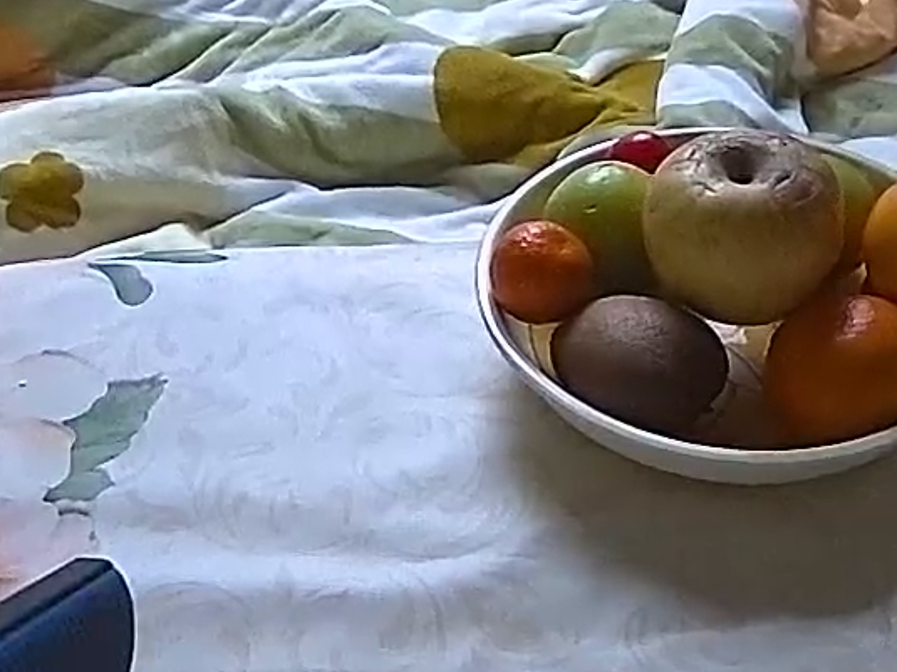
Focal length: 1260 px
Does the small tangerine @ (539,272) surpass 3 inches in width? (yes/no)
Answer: no
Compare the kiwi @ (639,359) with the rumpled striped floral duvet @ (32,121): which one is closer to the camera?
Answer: the kiwi
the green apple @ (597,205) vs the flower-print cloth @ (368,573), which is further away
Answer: the green apple
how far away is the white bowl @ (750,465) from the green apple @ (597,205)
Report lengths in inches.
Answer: about 4.8 inches
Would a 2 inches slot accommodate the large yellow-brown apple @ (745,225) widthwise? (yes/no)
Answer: no
